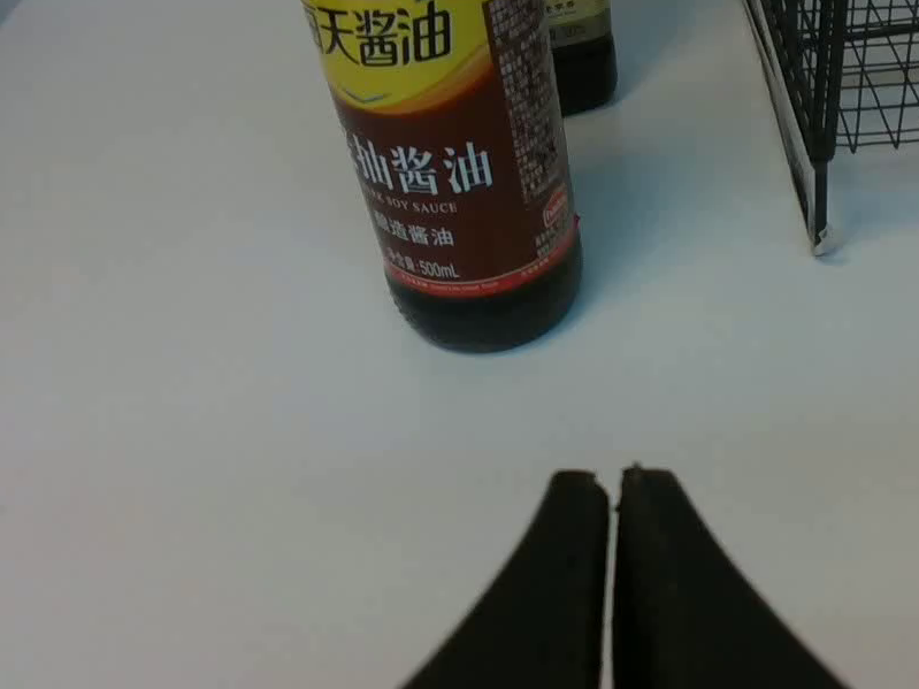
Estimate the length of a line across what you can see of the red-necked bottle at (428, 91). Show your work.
Physical size ~ 6.3 cm
Edge pixels: (338, 118), (552, 56)
Apparent size = sqrt((552 - 338)**2 + (118 - 56)**2) = 223 px
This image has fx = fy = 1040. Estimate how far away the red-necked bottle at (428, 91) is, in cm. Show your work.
Distance = focal length * physical size / apparent size = 1040 * 6.3 / 223 = 29.4 cm
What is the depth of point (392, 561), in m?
0.289
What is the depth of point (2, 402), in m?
0.348
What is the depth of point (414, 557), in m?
0.289
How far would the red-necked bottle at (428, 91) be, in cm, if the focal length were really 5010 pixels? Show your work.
Distance = focal length * physical size / apparent size = 5010 * 6.3 / 223 = 141.5 cm
